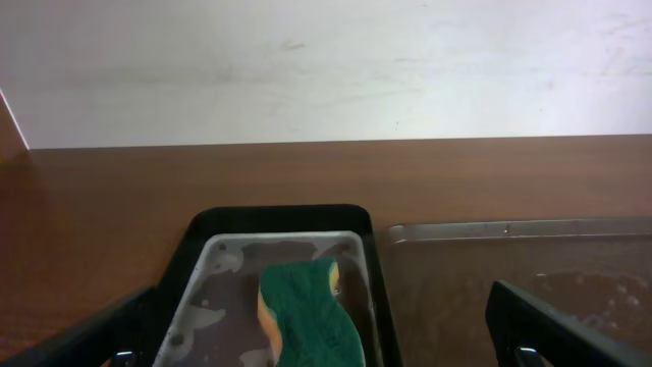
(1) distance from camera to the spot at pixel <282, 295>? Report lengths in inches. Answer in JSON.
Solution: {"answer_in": 10.6}
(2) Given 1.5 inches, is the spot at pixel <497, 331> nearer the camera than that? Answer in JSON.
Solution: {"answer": false}
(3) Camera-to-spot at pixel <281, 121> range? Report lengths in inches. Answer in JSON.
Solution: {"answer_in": 24.1}
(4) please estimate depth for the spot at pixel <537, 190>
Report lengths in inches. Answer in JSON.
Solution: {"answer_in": 18.3}
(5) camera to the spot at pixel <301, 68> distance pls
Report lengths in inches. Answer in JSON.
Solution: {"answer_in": 22.2}
